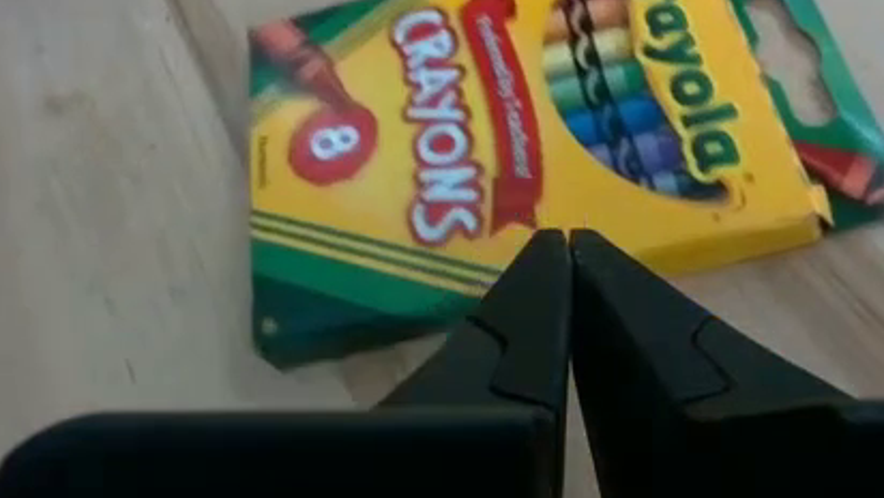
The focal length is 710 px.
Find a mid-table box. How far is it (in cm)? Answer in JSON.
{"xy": [537, 112], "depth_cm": 12.6}
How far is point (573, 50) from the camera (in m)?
0.131
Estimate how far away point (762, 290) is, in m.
0.115
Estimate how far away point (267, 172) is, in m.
0.132
